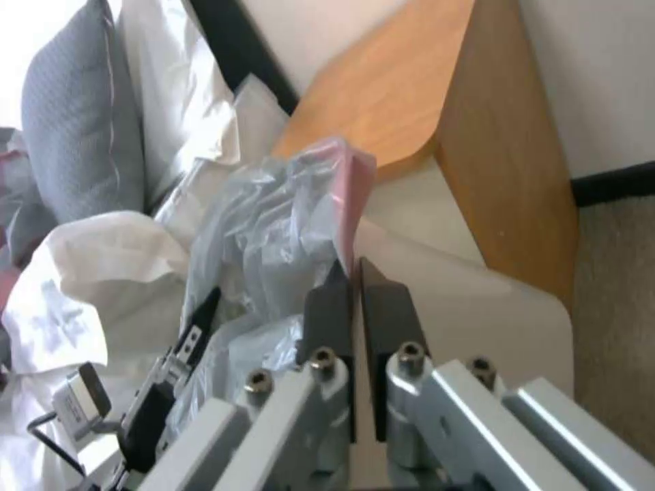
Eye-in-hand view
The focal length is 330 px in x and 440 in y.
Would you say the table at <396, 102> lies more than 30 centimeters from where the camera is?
yes
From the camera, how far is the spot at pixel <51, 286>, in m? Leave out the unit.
0.390
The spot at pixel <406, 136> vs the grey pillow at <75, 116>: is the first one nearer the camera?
yes
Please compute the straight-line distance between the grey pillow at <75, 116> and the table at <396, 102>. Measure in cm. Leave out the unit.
58.4
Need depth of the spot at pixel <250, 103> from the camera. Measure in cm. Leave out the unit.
74.7
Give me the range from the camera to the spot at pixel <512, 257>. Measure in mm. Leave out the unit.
426
